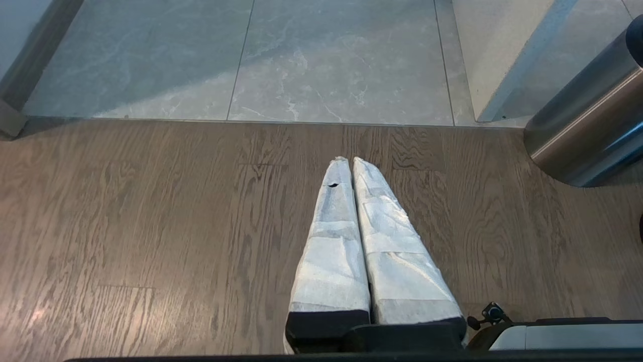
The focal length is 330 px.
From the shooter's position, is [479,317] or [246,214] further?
[246,214]

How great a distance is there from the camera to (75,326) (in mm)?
678

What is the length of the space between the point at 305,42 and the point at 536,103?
0.702 metres

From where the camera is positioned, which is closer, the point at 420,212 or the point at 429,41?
the point at 420,212

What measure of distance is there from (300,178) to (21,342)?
67.3 centimetres

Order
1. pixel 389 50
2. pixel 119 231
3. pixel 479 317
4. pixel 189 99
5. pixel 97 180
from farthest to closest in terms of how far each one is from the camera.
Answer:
pixel 389 50, pixel 189 99, pixel 97 180, pixel 119 231, pixel 479 317

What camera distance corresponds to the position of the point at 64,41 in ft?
3.447

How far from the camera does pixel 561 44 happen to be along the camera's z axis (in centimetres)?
100.2

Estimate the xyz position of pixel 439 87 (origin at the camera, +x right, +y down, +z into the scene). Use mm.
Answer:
(338, -289, 936)

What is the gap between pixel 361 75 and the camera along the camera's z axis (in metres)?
0.964

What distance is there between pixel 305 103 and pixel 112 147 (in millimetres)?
531

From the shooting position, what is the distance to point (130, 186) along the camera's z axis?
0.812 meters

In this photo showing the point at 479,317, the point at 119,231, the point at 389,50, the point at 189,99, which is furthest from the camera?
the point at 389,50

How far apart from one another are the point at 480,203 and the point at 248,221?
0.554 meters

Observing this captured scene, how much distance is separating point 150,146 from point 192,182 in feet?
0.559

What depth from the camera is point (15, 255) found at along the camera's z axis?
742 millimetres

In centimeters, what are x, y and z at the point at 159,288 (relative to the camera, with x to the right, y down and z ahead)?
(-35.4, 22.1, 70.7)

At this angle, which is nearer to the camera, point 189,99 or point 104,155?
point 104,155

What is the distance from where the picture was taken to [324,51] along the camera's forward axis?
3.323 ft

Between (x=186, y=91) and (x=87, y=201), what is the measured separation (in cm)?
39.5

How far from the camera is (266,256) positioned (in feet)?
2.403

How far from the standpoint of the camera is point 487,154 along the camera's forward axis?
0.834 meters

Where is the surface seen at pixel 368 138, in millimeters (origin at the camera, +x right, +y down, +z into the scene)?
(124, -129, 863)
